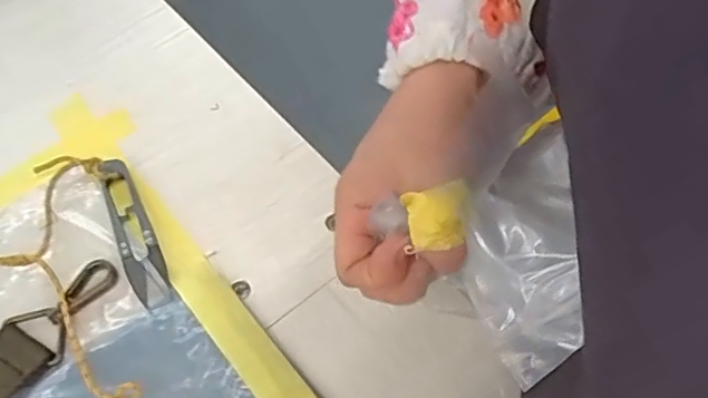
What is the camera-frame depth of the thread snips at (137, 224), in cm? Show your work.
Edge pixels: (105, 159), (158, 308)
True span across the view ≈ 9.0 cm
Span in the image = √((158 - 105)² + (308 - 159)²) = 158 px
Focal length ≈ 650 px
Depth = focal length × true span / span in the image = 650 × 9.0 / 158 = 37.0 cm
